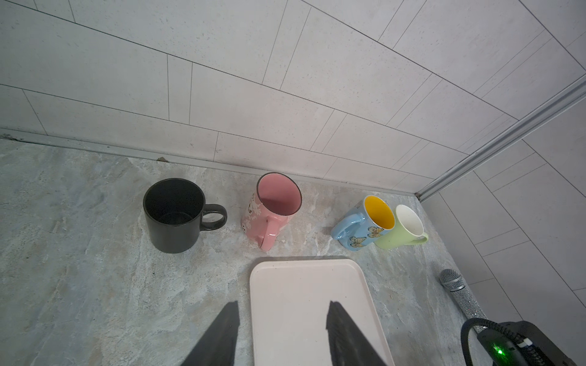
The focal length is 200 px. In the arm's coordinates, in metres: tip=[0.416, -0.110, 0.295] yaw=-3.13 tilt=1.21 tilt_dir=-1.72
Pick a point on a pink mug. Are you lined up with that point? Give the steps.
Pink mug: pixel (275, 202)
Going straight down, the gripper lands at: (208, 354)
Offset right in the image ≈ 0.071 m
Offset up in the image ≈ 0.232 m
Image right, in the arm's axes = (cos(yaw), sin(yaw)) = (cos(-3.13), sin(-3.13)) = (-1.000, -0.012)
Image up, in the arm's axes = (-sin(yaw), cos(yaw)) = (0.012, -1.000)
Move = offset right × image right + offset up × image up = 0.071 × (-1.000, -0.012) + 0.232 × (0.012, -1.000) = (-0.068, -0.233) m
Target = tip + move = (0.416, -0.110) + (-0.068, -0.233) = (0.348, -0.343) m
Distance to move = √((-0.068)² + (-0.233)²) = 0.243 m
Lined up (within 0.02 m)? 0.243 ≥ 0.02, so no
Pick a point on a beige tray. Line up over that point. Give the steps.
Beige tray: pixel (294, 287)
Going straight down, the gripper lands at: (208, 354)
Offset right in the image ≈ 0.134 m
Offset up in the image ≈ 0.099 m
Image right, in the arm's axes = (cos(yaw), sin(yaw)) = (cos(-3.13), sin(-3.13)) = (-1.000, -0.012)
Image up, in the arm's axes = (-sin(yaw), cos(yaw)) = (0.012, -1.000)
Move = offset right × image right + offset up × image up = 0.134 × (-1.000, -0.012) + 0.099 × (0.012, -1.000) = (-0.133, -0.101) m
Target = tip + move = (0.416, -0.110) + (-0.133, -0.101) = (0.283, -0.211) m
Distance to move = √((-0.133)² + (-0.101)²) = 0.167 m
Lined up before moving (within 0.02 m)? 0.167 ≥ 0.02, so no
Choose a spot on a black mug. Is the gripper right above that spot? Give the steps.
Black mug: pixel (175, 207)
Going straight down, the gripper lands at: (208, 354)
Offset right in the image ≈ -0.105 m
Offset up in the image ≈ 0.193 m
Image right, in the arm's axes = (cos(yaw), sin(yaw)) = (cos(-3.13), sin(-3.13)) = (-1.000, -0.012)
Image up, in the arm's axes = (-sin(yaw), cos(yaw)) = (0.012, -1.000)
Move = offset right × image right + offset up × image up = -0.105 × (-1.000, -0.012) + 0.193 × (0.012, -1.000) = (0.107, -0.192) m
Target = tip + move = (0.416, -0.110) + (0.107, -0.192) = (0.523, -0.302) m
Distance to move = √(0.107² + (-0.192)²) = 0.220 m
Lined up (within 0.02 m)? 0.220 ≥ 0.02, so no
